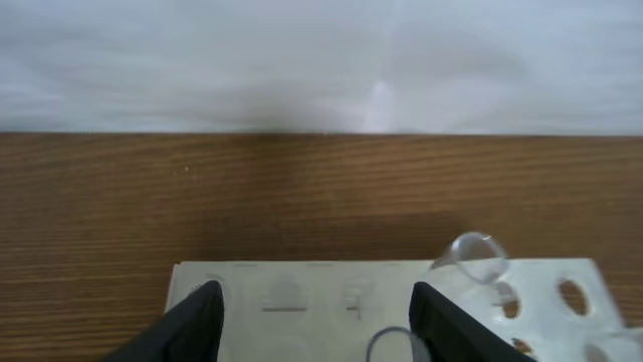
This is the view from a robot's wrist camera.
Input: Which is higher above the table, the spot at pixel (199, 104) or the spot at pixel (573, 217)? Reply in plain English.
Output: It's the spot at pixel (199, 104).
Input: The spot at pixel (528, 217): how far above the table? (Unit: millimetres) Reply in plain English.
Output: It's 0 mm up.
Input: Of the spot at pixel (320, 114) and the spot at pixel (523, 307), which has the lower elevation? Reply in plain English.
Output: The spot at pixel (320, 114) is lower.
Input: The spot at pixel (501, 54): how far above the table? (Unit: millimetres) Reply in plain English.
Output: Its height is 85 mm.
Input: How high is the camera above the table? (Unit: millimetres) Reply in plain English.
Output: It's 224 mm up.
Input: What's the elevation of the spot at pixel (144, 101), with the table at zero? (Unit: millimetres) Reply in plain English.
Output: It's 33 mm up.
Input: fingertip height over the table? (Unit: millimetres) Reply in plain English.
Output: I'd estimate 123 mm.
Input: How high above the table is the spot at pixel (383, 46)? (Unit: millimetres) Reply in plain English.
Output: Its height is 89 mm.
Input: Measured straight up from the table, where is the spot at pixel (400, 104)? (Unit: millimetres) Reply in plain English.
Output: It's 36 mm up.
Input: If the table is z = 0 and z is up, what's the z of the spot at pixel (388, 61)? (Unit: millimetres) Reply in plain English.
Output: Its height is 77 mm.
